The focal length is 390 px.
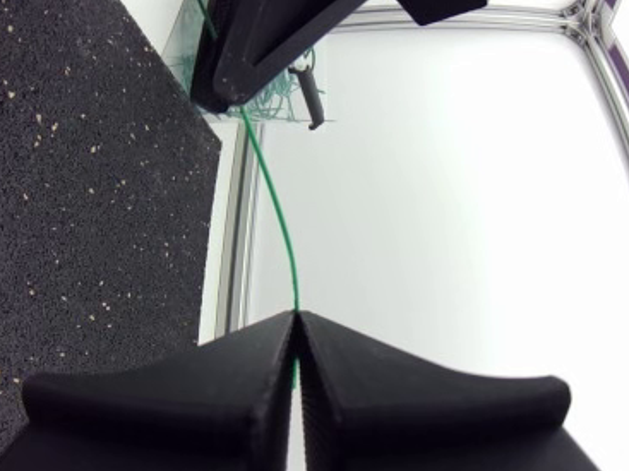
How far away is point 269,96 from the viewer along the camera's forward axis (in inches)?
18.17

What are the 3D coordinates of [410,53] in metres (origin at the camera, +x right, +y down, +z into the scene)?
(0.202, -0.373, 0.728)

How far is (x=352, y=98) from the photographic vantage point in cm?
71.4

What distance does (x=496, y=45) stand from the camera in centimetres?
70.2

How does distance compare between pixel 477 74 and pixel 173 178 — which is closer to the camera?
pixel 173 178

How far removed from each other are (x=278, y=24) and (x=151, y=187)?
315 mm

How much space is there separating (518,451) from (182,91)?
19.50 inches

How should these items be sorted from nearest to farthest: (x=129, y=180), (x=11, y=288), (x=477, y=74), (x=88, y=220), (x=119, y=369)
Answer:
(x=11, y=288) < (x=88, y=220) < (x=119, y=369) < (x=129, y=180) < (x=477, y=74)

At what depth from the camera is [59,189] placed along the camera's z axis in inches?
9.90

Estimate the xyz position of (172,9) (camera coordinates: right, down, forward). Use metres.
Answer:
(-0.185, -0.295, 0.423)

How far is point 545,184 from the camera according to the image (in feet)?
1.94

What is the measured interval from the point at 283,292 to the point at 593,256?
0.53m

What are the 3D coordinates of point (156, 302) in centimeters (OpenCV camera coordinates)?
(-16.9, 7.3, 39.1)

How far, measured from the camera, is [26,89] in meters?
0.21

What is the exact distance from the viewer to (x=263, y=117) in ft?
1.68

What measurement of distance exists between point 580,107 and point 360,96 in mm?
458

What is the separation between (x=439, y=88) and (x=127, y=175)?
592mm

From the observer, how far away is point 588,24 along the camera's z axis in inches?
24.10

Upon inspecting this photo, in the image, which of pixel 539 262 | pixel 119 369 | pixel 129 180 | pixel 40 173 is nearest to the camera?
pixel 40 173

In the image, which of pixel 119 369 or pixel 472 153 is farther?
pixel 472 153

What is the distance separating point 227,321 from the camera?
573 mm

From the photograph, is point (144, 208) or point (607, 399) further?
point (607, 399)

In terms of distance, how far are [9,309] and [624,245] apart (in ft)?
2.68
